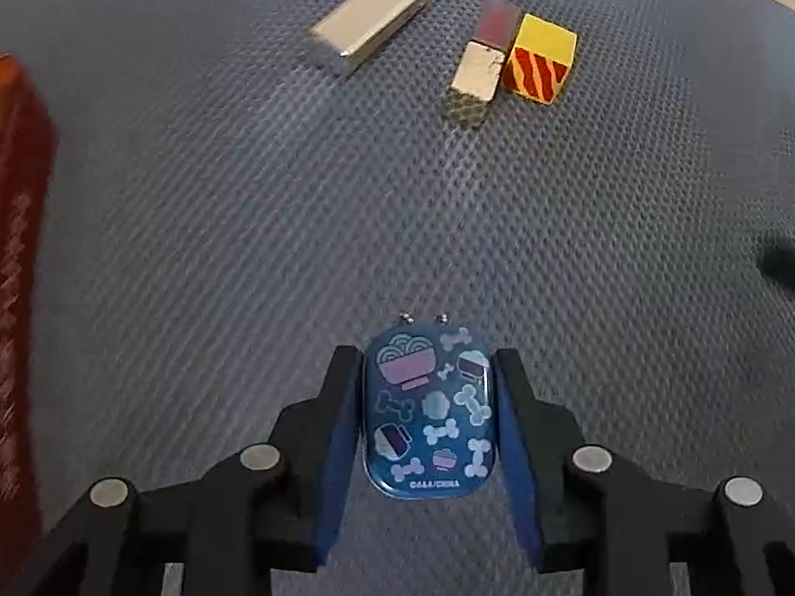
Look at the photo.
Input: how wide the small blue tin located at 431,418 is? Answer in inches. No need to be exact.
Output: ~1 in
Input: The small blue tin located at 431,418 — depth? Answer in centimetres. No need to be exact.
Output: ~10 cm
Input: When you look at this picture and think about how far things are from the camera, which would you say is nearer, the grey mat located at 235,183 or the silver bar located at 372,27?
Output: The grey mat
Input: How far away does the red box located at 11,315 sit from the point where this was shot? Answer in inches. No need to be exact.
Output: ~6 in
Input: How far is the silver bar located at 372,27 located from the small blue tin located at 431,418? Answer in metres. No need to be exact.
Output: ~0.20 m
